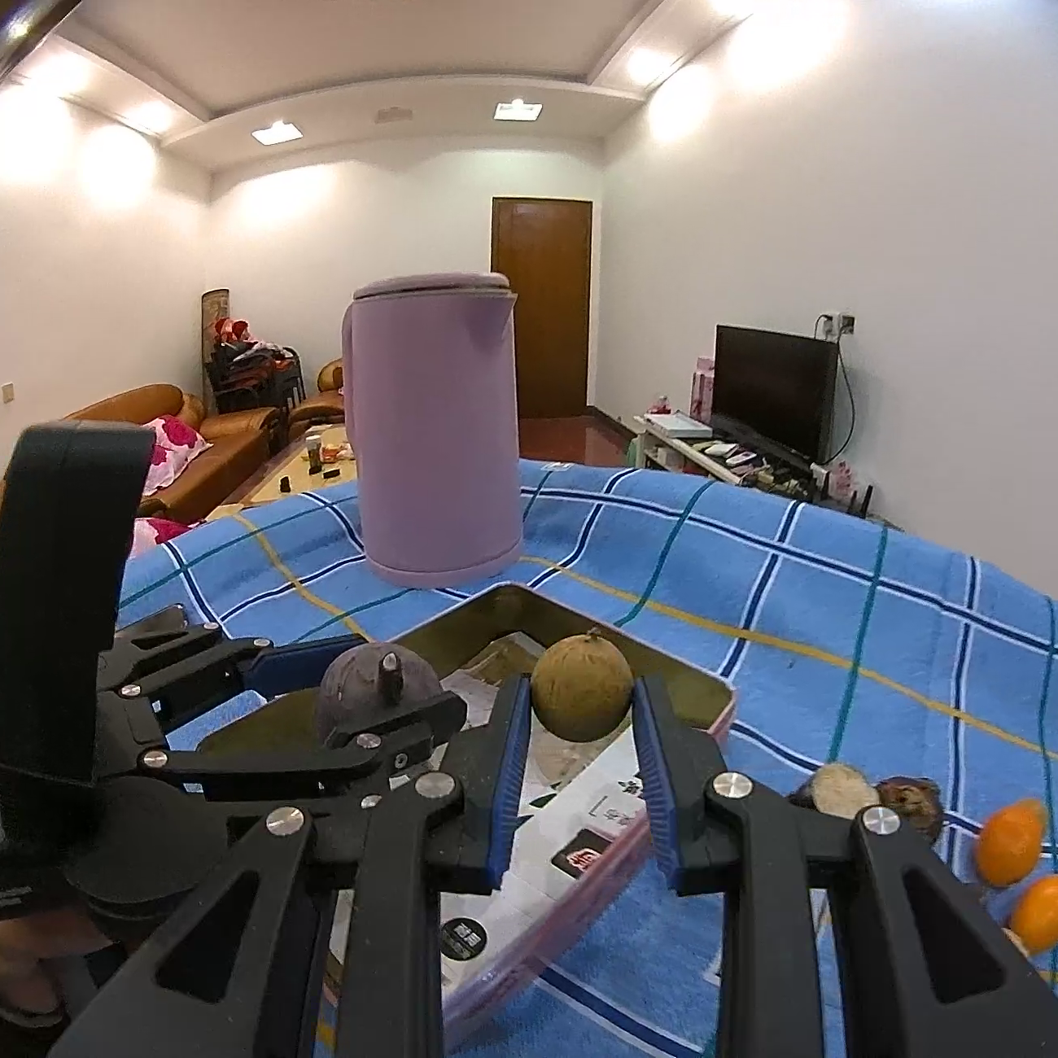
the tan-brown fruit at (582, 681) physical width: 2.6 centimeters
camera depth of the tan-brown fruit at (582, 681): 11.7 centimeters
